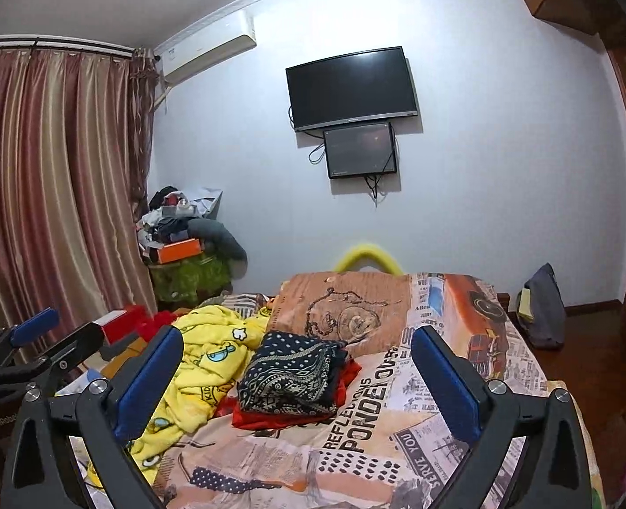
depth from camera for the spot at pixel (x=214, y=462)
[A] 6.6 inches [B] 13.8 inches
[B] 13.8 inches
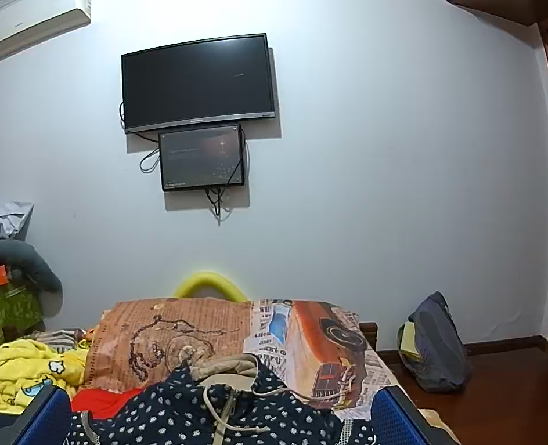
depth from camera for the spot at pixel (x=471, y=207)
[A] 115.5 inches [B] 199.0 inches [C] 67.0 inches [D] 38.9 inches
[C] 67.0 inches
